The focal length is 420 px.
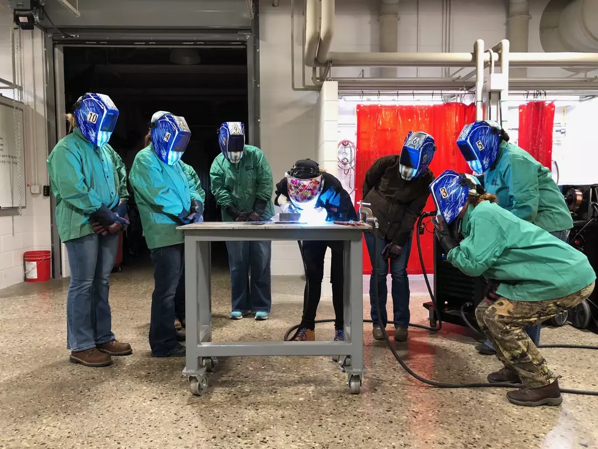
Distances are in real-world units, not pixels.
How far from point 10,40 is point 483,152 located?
483 cm

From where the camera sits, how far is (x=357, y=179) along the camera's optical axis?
170 inches

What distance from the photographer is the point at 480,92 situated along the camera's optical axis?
341 cm

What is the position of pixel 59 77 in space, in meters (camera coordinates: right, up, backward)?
(-2.64, 1.62, -4.69)

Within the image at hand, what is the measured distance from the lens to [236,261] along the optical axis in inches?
125

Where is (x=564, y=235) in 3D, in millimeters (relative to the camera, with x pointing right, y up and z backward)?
(1591, -65, -2547)

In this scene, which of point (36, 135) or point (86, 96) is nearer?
point (86, 96)

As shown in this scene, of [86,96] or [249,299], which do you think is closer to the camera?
[86,96]

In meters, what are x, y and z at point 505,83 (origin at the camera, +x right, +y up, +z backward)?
(1.63, 1.12, -3.36)

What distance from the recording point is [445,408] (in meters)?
1.83

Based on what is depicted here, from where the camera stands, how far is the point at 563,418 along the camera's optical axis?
5.73 ft

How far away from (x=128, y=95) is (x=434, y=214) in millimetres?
7243

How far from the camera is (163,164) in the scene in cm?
234

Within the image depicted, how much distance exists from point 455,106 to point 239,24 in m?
2.42

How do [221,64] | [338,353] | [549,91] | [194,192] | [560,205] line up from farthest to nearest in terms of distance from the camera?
[221,64], [549,91], [194,192], [560,205], [338,353]

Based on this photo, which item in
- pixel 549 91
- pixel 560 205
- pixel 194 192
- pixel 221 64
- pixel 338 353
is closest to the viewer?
pixel 338 353

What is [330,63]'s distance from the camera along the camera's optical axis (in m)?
3.63

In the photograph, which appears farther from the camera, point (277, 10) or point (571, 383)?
point (277, 10)

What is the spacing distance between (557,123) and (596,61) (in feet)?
3.66

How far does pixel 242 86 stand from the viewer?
7.42 m

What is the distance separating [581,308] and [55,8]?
18.3ft

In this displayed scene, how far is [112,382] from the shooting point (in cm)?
209

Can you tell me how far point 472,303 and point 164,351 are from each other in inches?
76.0
